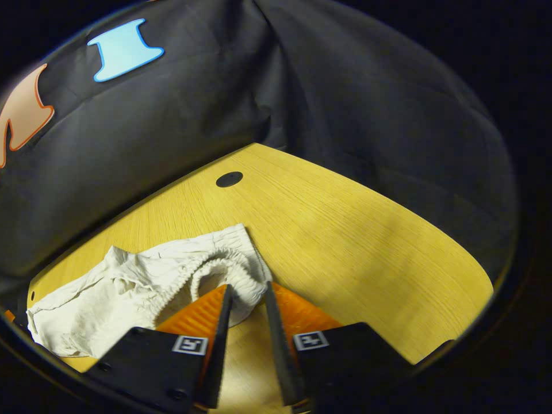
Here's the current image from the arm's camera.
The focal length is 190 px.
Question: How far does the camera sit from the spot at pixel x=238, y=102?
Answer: 38.1 cm.

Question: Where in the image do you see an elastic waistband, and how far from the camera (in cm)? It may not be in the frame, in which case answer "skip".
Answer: x=219, y=267, 13.6 cm

